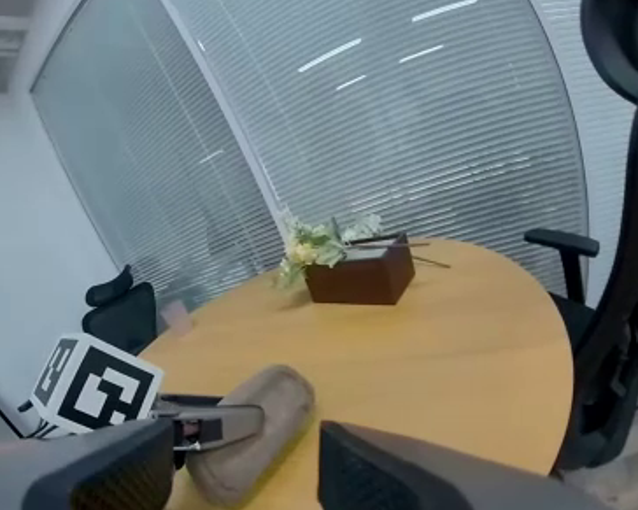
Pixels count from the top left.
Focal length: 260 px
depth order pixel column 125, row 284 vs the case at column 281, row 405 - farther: pixel column 125, row 284
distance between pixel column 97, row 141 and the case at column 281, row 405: 1.50 m
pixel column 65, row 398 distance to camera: 0.10 m
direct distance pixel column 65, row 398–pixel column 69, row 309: 1.54 m
